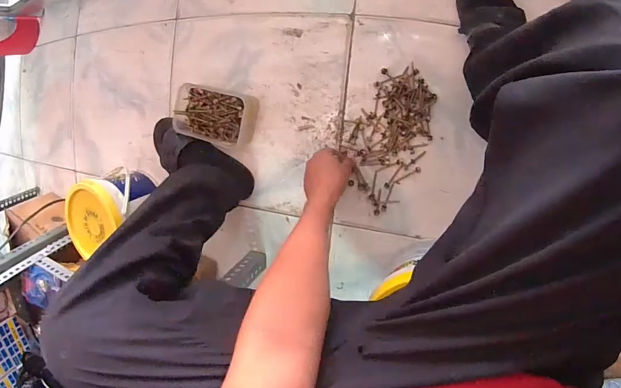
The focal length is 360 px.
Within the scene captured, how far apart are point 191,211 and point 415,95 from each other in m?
0.421

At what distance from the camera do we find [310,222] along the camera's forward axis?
0.505m

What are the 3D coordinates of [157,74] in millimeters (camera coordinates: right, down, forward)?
(-355, -273, 751)

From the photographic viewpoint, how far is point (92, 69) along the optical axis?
82.3 cm

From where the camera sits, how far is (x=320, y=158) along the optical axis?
600 millimetres

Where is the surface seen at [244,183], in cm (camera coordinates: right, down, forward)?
(-13.4, -2.1, 72.6)

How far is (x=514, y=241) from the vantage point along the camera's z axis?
0.640ft

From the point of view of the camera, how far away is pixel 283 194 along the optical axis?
2.439 ft

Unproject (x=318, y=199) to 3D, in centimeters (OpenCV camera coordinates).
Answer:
(1.2, 0.9, 53.8)

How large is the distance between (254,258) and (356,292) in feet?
0.749

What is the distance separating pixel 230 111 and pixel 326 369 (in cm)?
49.9

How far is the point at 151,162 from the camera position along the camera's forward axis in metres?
0.819

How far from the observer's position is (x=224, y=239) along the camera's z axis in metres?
0.832

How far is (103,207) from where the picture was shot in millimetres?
691

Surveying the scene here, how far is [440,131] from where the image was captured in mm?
611
